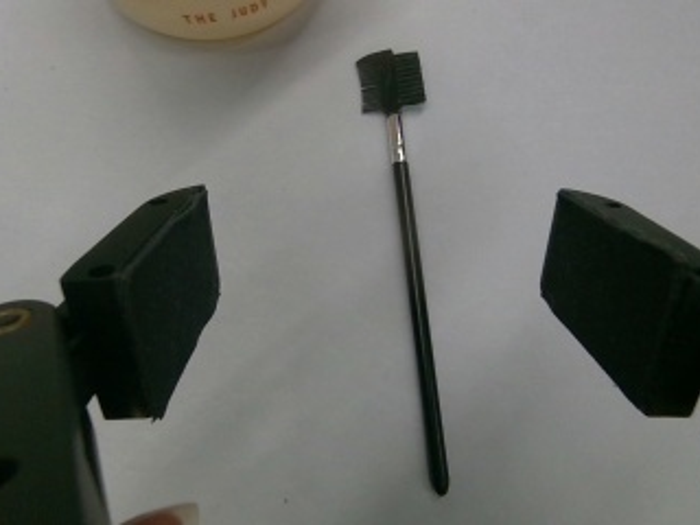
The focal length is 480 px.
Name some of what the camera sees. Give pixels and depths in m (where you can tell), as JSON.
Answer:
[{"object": "cream cup", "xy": [208, 12]}, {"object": "thin black brush", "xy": [416, 305], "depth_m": 0.169}]

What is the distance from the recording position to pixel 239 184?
0.181 metres

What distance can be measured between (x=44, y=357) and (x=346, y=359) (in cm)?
11.0

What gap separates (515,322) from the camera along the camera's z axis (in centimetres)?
16.9

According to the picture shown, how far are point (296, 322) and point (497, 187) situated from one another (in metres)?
0.092

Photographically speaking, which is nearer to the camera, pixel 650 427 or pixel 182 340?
pixel 182 340

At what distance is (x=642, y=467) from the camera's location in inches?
6.21

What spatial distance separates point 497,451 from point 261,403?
81 millimetres

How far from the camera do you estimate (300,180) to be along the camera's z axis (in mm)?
182

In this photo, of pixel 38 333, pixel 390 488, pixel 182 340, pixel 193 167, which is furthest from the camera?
pixel 193 167

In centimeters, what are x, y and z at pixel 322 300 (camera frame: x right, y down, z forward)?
(-1.0, 1.4, 17.0)

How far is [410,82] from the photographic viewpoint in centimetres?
18.9

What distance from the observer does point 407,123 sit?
0.619 feet

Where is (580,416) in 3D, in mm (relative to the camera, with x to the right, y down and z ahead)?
(79, 53, 161)

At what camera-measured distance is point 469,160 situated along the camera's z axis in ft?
0.606

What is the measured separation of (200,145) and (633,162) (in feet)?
0.560

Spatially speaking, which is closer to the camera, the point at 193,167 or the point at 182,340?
the point at 182,340

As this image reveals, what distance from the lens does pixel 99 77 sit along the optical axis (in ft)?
0.632
